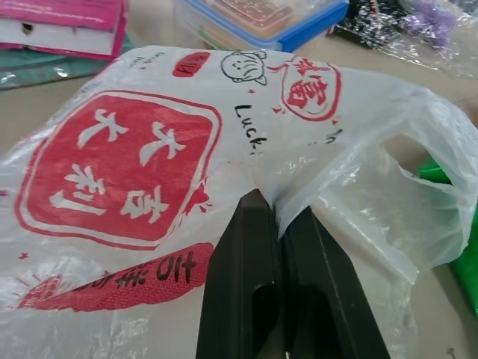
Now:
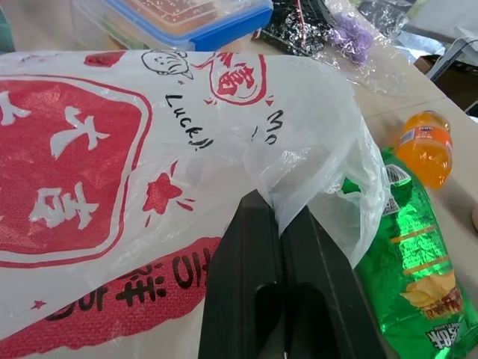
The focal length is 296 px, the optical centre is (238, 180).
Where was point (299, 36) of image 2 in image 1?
[373, 26]
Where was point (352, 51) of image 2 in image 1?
[431, 35]
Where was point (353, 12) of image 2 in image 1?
out of view
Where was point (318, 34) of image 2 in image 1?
[394, 23]
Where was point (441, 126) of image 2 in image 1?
out of view
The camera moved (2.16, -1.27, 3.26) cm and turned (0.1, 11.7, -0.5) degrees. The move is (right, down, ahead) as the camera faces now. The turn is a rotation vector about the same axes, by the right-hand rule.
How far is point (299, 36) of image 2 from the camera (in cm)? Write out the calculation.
Match in image 1: (373, 26)
Lens distortion: small
With the camera's turn undone = (373, 26) rotated by (-0.1, -11.7, 0.5) degrees = (306, 38)
Disparity in x = 306 − 299 = 7 px, too small to triangulate
Estimated depth ≈ 42.5 cm
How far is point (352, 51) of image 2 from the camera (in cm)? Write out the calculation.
Match in image 1: (431, 35)
Lens distortion: small
With the camera's turn undone = (431, 35) rotated by (-0.1, -11.7, 0.5) degrees = (355, 51)
Disparity in x = 355 − 352 = 3 px, too small to triangulate
Estimated depth ≈ 48.8 cm
